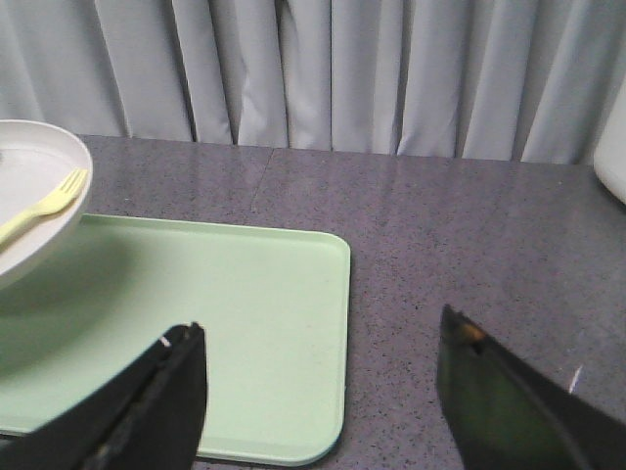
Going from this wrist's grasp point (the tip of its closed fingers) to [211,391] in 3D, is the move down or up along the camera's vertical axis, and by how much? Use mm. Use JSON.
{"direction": "down", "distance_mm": 91}

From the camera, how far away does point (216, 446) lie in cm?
31.6

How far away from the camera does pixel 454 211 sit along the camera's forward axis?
59.5 centimetres

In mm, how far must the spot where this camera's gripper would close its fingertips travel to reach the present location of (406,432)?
251

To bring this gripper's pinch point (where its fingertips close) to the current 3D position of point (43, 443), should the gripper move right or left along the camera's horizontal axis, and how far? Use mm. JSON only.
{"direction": "left", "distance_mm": 41}

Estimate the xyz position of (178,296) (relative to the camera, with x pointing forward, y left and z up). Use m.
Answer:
(0.442, 0.120, -0.066)

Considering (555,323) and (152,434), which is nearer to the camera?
(152,434)

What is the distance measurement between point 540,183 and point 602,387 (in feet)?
1.18

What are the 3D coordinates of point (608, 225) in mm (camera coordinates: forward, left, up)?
(575, -353, -2)

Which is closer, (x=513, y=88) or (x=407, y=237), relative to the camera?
(x=407, y=237)

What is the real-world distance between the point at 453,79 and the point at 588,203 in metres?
0.24

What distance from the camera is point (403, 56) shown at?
67.0 cm

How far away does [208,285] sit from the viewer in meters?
0.46

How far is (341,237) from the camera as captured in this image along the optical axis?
536 millimetres

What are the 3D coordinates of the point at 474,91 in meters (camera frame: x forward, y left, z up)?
(0.681, -0.232, 0.186)

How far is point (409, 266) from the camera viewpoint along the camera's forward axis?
1.620ft

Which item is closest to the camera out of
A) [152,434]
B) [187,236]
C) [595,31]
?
[152,434]

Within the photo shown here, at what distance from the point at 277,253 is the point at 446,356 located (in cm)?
40.0

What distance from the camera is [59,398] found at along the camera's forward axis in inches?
13.62

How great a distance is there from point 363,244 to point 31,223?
0.32 meters

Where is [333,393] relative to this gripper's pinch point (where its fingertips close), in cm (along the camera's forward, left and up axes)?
(23.9, -1.4, -9.3)

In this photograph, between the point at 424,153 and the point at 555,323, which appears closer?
the point at 555,323

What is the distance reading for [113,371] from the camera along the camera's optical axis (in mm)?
367

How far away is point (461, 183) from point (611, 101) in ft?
0.79

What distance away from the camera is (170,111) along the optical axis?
0.74 metres

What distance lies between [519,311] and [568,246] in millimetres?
143

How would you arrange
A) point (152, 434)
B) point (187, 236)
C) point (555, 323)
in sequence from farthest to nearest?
1. point (187, 236)
2. point (555, 323)
3. point (152, 434)
